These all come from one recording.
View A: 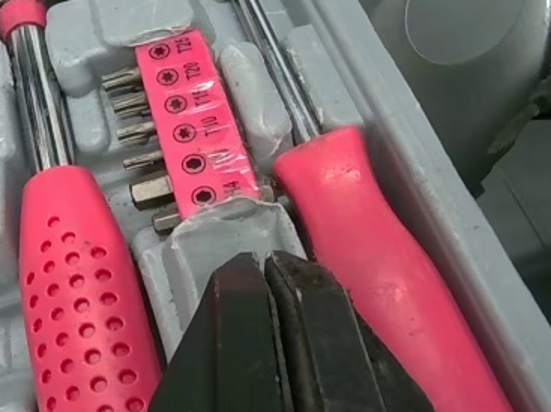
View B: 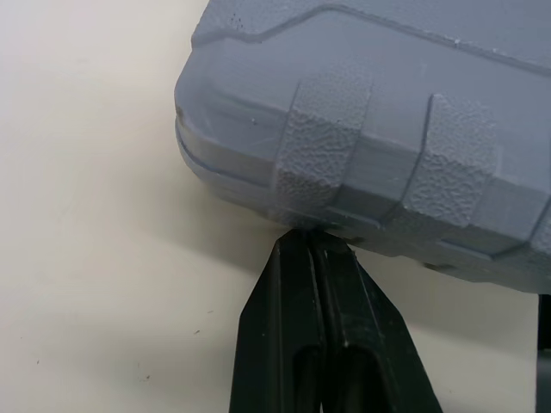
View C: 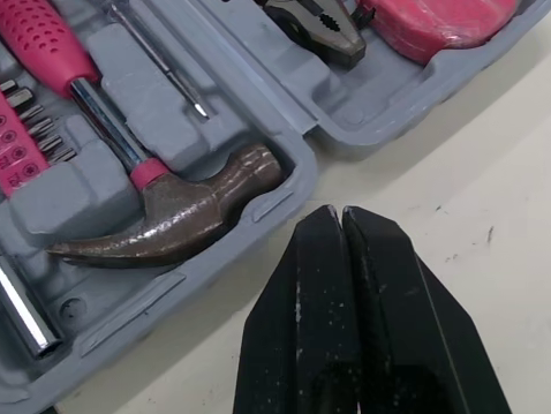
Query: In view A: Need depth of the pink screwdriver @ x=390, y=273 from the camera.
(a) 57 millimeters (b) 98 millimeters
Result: b
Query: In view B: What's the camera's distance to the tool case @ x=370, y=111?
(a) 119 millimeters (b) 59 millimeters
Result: b
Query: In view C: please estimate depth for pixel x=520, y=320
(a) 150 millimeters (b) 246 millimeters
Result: a
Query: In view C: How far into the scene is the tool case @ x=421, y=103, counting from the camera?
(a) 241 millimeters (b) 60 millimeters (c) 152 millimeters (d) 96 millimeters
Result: c
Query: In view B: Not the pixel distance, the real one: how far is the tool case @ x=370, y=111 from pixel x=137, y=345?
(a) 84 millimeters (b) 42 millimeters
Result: a
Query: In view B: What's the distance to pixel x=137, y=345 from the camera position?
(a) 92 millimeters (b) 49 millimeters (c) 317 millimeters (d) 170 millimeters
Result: a
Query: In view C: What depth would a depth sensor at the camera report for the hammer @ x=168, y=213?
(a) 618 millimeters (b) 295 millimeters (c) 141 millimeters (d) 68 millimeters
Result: c
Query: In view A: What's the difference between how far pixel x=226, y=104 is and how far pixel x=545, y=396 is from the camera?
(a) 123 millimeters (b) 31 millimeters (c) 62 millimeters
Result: b
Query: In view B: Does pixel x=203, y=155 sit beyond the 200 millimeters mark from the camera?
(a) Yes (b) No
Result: b
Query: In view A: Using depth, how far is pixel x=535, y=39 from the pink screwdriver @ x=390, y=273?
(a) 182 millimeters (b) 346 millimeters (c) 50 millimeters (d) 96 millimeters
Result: a
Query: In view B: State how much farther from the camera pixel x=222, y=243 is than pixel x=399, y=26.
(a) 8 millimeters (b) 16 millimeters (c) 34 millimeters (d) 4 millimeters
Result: c
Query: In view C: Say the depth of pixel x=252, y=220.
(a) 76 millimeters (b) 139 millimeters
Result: b
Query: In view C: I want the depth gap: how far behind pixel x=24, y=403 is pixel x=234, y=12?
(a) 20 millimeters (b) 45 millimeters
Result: b
